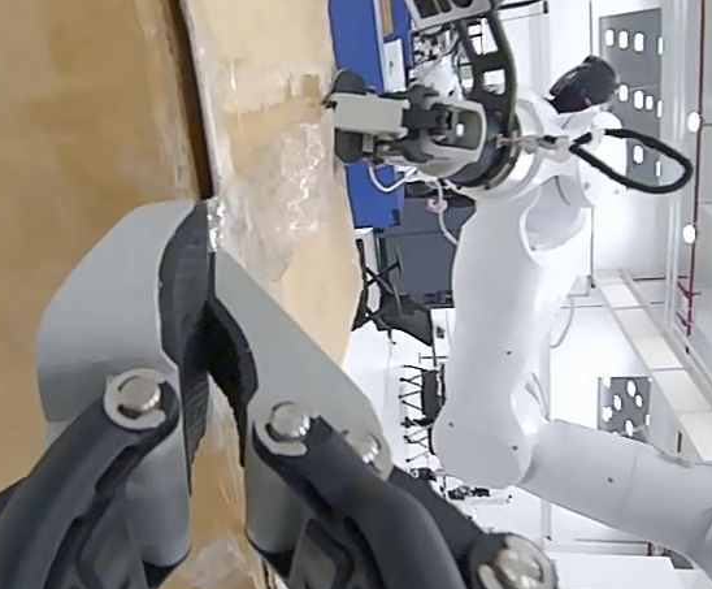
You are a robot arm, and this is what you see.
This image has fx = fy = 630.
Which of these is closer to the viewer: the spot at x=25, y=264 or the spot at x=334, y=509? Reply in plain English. I'd say the spot at x=334, y=509.
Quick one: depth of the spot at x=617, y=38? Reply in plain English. Close to 747.0 centimetres.
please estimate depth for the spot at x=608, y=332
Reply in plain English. It's about 789.1 centimetres away.
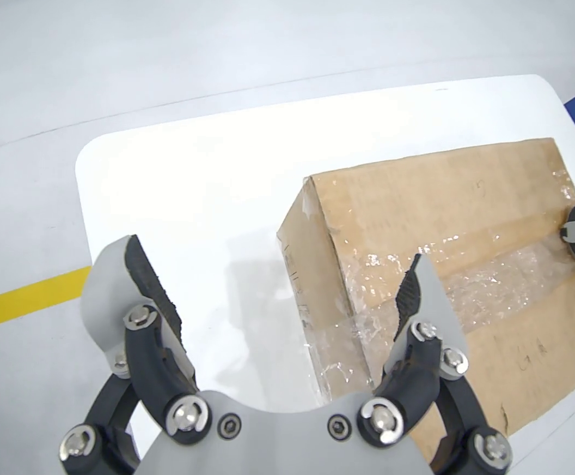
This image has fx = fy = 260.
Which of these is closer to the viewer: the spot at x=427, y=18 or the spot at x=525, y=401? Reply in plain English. I'd say the spot at x=525, y=401.
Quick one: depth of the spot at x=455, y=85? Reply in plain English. Close to 51.3 centimetres.
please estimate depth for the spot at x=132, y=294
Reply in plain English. It's about 8.1 centimetres away.
